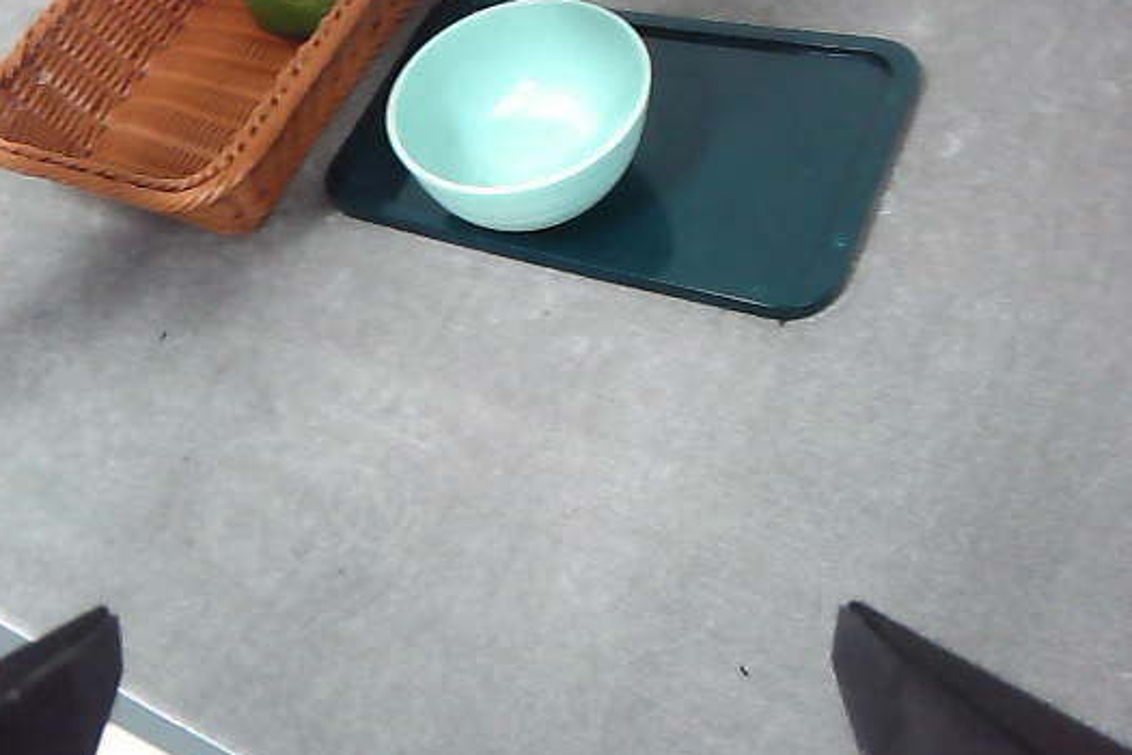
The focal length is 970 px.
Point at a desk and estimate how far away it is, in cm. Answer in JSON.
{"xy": [525, 536], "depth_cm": 39.3}
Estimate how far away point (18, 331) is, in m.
0.520
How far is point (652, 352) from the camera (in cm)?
42.3
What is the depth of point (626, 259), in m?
0.445
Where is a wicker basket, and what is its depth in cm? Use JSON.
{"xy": [156, 85], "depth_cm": 58.3}
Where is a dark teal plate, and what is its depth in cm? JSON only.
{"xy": [762, 167], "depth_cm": 45.3}
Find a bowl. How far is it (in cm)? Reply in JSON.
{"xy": [520, 111], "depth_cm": 49.2}
